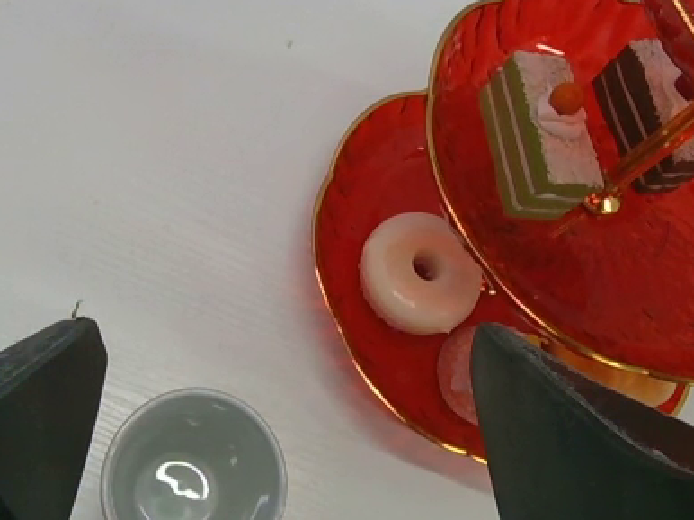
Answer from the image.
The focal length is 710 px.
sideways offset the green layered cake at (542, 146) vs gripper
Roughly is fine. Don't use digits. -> Right by ninety-seven millimetres.
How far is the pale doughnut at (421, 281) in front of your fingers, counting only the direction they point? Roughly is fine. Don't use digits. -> One hundred forty-nine millimetres.
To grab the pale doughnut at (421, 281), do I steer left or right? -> Right.
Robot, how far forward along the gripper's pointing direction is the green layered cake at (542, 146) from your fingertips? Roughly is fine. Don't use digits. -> One hundred thirty-three millimetres.
